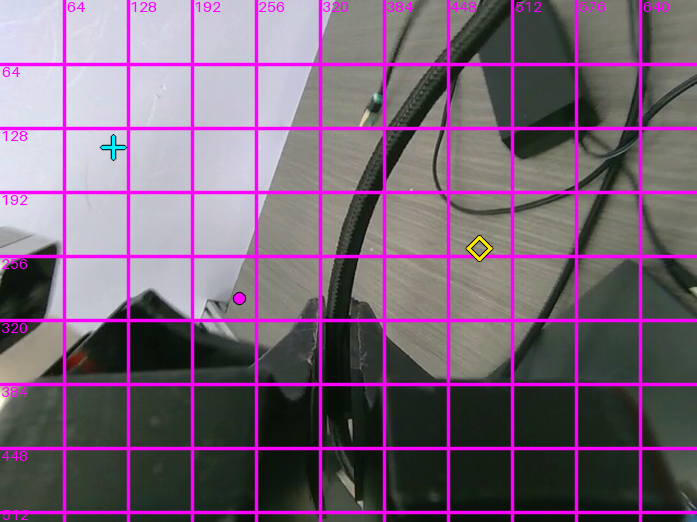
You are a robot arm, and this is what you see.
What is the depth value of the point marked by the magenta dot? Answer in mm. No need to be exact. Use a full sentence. The point marked by the magenta dot appears at a camera distance of 655 mm.
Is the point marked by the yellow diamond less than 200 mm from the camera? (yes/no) no
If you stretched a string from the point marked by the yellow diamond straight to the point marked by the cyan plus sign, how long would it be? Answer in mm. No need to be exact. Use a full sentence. A straight line from the point marked by the yellow diamond to the point marked by the cyan plus sign would be 504 mm long.
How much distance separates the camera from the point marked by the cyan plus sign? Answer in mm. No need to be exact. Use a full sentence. The camera's distance to the point marked by the cyan plus sign comes out to 574 mm.
